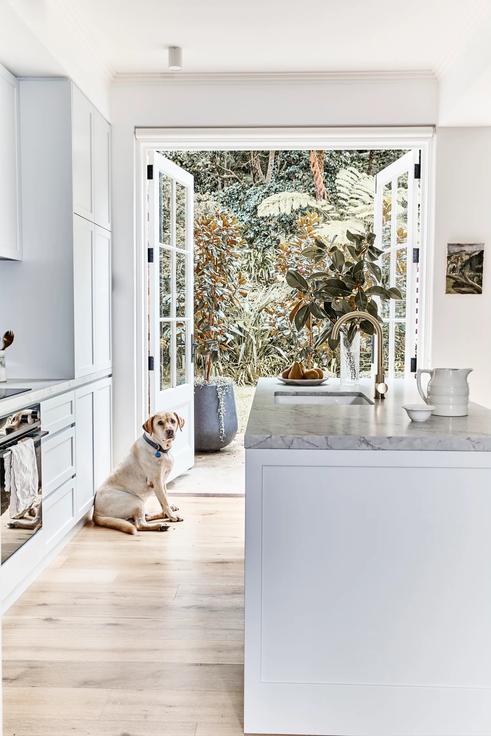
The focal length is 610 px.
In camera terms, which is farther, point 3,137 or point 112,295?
point 112,295

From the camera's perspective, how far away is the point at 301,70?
3770mm

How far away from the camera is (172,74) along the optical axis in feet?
12.7

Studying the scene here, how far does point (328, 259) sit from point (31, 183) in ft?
15.5

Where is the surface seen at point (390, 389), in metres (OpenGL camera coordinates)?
(0.65, -0.10, -2.72)

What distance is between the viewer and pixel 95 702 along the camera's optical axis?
190 cm

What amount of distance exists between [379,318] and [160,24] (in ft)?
6.95

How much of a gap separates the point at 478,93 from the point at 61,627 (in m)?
3.28

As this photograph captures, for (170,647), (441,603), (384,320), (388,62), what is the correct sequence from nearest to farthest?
(441,603) → (170,647) → (388,62) → (384,320)

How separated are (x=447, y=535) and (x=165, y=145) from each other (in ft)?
10.5

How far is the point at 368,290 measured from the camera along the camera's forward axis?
2758 mm

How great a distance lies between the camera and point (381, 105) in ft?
12.6

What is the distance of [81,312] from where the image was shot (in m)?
3.32

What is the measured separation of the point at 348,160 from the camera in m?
8.08

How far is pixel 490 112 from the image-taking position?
354 centimetres

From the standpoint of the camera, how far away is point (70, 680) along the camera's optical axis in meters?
2.02

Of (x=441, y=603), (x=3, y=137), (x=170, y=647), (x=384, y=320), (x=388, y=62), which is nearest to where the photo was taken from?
(x=441, y=603)

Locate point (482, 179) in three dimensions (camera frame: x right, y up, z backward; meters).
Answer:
(1.48, 1.18, -3.81)

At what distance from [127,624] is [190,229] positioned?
2.98 meters

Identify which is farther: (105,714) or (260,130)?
(260,130)

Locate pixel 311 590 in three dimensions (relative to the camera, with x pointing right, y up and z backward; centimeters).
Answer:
(18, -61, -167)

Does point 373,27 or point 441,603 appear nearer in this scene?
point 441,603

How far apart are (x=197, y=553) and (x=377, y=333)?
5.08 feet
